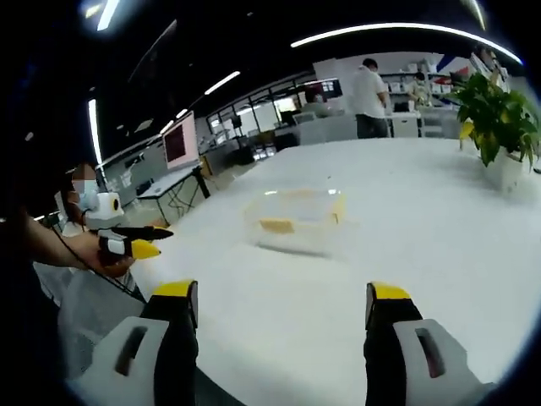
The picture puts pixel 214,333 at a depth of 7.9in.
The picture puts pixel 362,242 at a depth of 11.2in.
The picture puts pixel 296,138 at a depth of 170.1in.
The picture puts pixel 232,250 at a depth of 14.5in.
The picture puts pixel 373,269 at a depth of 9.0in.
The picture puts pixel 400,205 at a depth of 13.1in.
